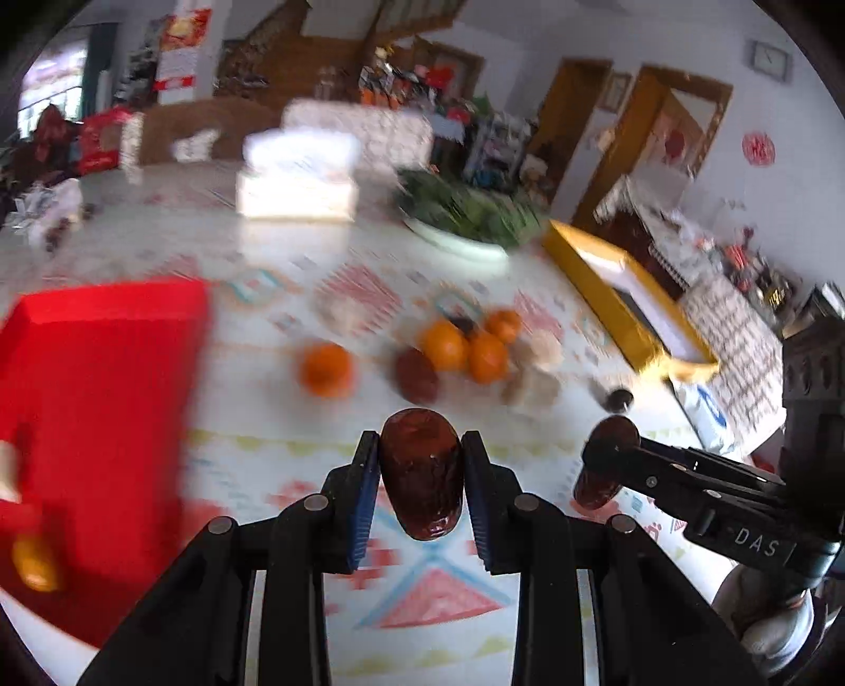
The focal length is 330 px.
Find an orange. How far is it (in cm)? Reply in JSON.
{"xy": [444, 344], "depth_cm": 21.5}
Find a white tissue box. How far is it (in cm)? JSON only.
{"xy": [265, 196], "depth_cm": 30.7}
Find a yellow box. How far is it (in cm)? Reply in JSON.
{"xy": [564, 241], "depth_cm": 44.6}
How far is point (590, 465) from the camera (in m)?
0.145
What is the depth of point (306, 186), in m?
0.318
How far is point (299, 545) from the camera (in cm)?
6.2
